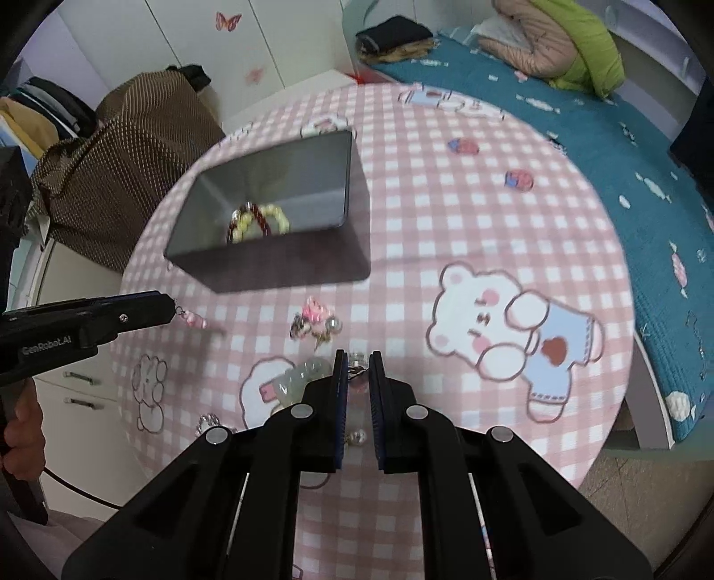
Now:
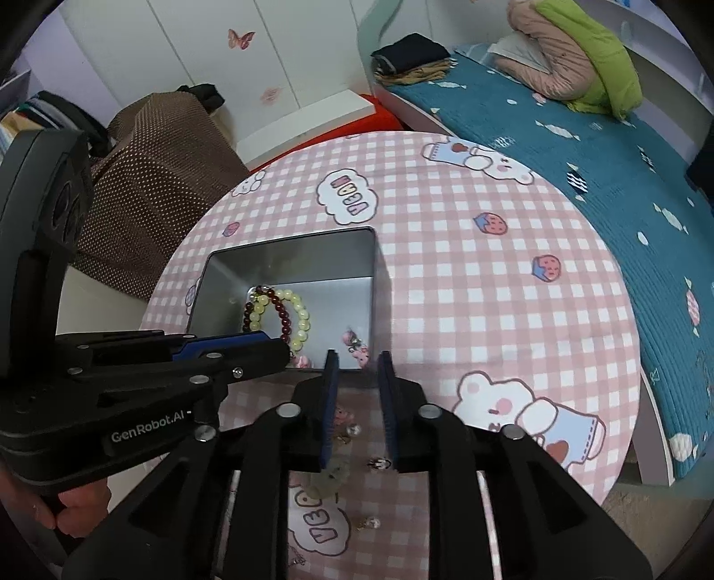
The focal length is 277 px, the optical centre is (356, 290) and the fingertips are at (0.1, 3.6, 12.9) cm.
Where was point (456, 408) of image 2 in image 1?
[440, 300]
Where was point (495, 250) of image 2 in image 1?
[468, 165]
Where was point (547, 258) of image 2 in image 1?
[519, 172]
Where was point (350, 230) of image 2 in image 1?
[330, 133]
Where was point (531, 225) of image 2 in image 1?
[502, 149]
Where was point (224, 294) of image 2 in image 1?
[209, 215]
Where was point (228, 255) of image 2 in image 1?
[216, 172]
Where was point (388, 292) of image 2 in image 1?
[367, 199]
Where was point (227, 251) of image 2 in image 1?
[215, 168]
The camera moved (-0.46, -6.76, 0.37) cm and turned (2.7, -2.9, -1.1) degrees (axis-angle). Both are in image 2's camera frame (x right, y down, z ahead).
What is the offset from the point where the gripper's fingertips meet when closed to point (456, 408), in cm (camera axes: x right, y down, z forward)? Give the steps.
In image 1: (440, 300)
Lens distortion: too large to triangulate
Estimated depth ≈ 17.2 cm
Right of the camera ≈ 7.0 cm
Down from the camera ≈ 8.3 cm
From the fingertips = (right, down, depth) - fingertips = (7.0, 8.3, 17.2) - (0.1, 3.6, 12.9) = (6.9, 4.7, 4.3) cm
Between the fingers? no
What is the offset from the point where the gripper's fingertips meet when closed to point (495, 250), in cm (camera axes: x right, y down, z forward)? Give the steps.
In image 1: (468, 165)
Lens distortion: too large to triangulate
Estimated depth ≈ 21.7 cm
Right of the camera ≈ 12.1 cm
Down from the camera ≈ -3.5 cm
From the fingertips = (right, down, depth) - fingertips = (12.1, -3.5, 21.7) - (0.1, 3.6, 12.9) = (12.0, -7.1, 8.8) cm
Between the fingers? no
